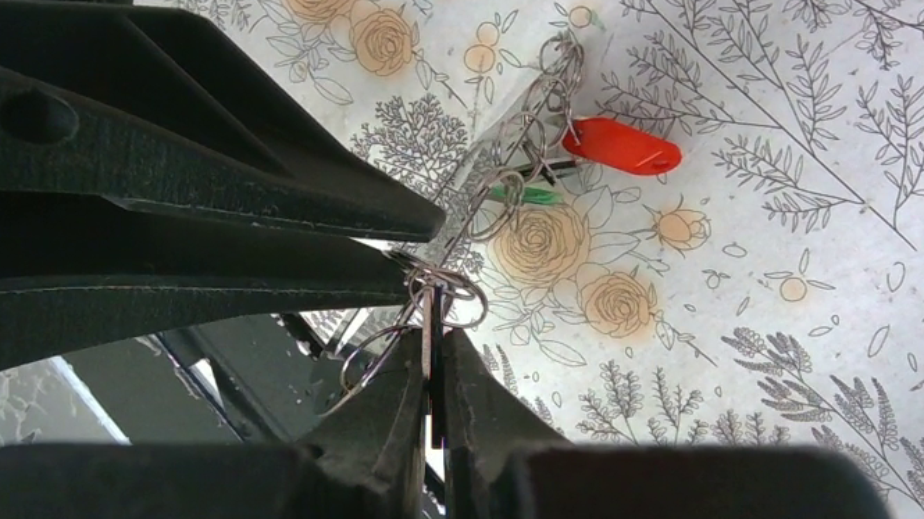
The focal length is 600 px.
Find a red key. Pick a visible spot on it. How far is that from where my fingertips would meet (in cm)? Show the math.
Where the fingertips would meet: pixel (434, 340), depth ≈ 14.9 cm
Red key: pixel (614, 145), depth ≈ 22.2 cm
Ahead = object depth - fingertip depth = 22.2 - 14.9 = 7.3 cm
Right of the fingertips ≈ 6.6 cm
Down from the fingertips ≈ -6.3 cm
Straight-line distance = √(ahead² + right² + down²) = √(7.3² + 6.6² + (-6.3)²) = 11.7 cm
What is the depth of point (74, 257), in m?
0.105
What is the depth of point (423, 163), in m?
0.257
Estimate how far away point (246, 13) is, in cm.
26.9
